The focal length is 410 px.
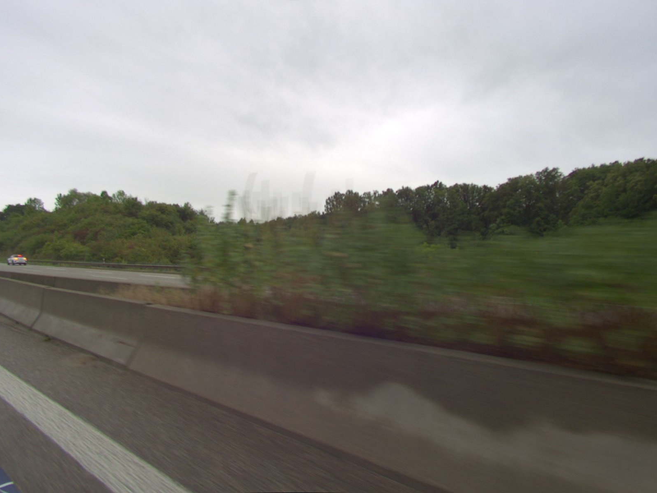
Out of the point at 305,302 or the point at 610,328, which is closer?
the point at 610,328

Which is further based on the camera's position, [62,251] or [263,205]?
[62,251]

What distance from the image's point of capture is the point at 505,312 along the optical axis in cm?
262

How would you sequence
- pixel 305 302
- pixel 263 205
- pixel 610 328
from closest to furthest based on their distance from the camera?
pixel 610 328, pixel 263 205, pixel 305 302

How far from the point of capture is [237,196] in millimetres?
4147

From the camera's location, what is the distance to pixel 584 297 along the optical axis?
2161mm

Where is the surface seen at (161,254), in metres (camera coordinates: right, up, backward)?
(-31.48, -1.40, -74.70)

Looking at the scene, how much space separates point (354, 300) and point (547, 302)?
13072 mm

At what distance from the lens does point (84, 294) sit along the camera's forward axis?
9985 mm

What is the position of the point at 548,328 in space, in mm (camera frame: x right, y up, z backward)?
(1272, -464, -2493)

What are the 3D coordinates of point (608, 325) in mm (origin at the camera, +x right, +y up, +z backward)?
(1464, -404, -2281)

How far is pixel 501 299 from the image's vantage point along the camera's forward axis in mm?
2418

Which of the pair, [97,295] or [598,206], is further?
[97,295]

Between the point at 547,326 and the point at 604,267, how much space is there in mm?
502

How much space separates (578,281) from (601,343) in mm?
372

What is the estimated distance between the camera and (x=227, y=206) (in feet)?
13.8

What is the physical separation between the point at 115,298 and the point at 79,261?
65261 millimetres

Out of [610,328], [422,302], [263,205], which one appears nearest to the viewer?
[610,328]

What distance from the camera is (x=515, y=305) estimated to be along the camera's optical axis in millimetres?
2466

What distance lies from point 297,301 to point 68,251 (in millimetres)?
65765

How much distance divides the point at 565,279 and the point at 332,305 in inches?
440

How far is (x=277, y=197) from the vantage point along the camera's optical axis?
4.18m

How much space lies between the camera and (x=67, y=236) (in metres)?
75.2
